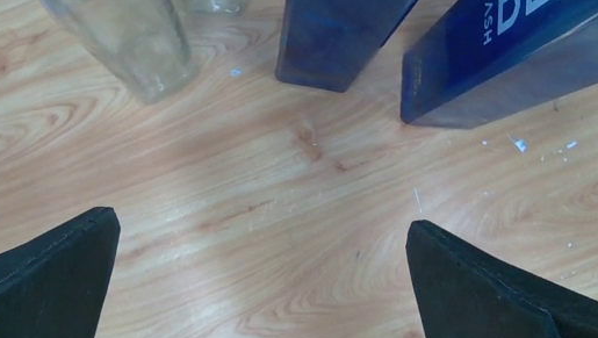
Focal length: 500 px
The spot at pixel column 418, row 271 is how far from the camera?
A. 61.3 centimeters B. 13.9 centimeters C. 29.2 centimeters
B.
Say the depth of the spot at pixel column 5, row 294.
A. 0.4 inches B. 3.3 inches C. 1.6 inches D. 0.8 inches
B.
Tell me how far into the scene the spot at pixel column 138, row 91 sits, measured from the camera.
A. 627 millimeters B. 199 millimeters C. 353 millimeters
C.
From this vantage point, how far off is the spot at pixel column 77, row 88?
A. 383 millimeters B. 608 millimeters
A.
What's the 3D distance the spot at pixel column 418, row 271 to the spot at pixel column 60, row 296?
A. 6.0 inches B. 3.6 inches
B.
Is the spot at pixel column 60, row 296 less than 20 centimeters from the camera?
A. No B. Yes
B.
